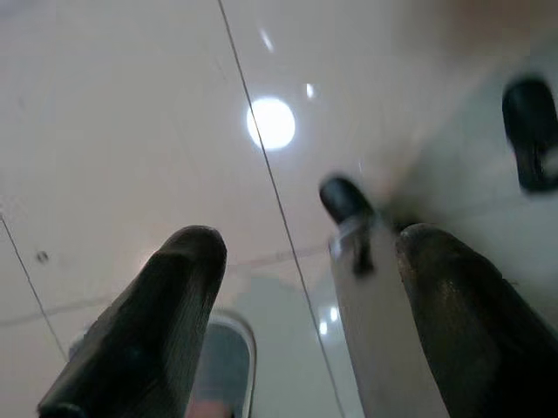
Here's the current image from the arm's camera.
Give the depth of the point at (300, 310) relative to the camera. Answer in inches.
28.7 inches.
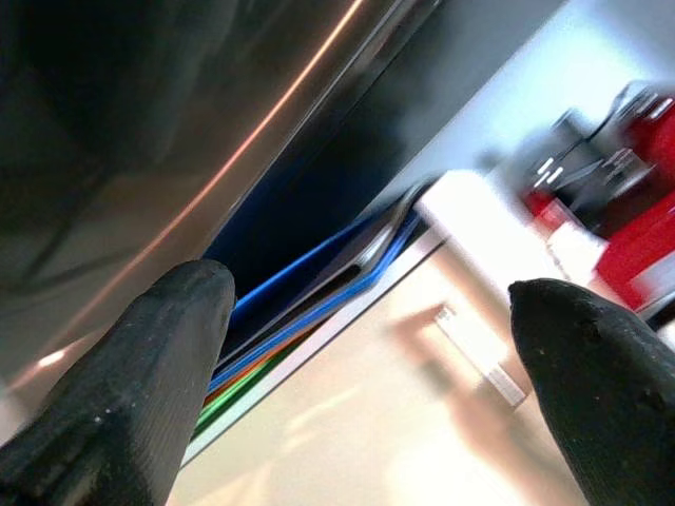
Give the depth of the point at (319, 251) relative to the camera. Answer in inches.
19.0 inches.
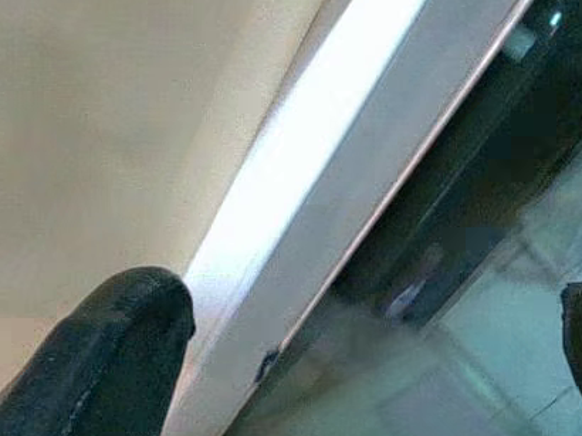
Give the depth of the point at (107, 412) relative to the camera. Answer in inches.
2.7 inches.
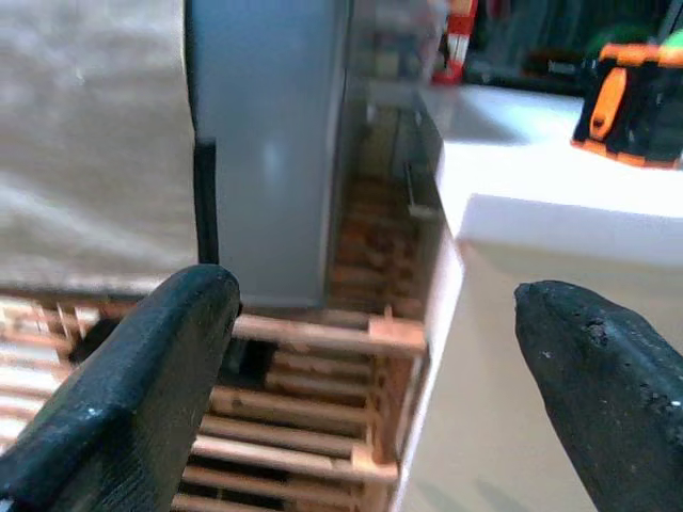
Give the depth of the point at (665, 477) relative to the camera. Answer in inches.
2.3 inches.
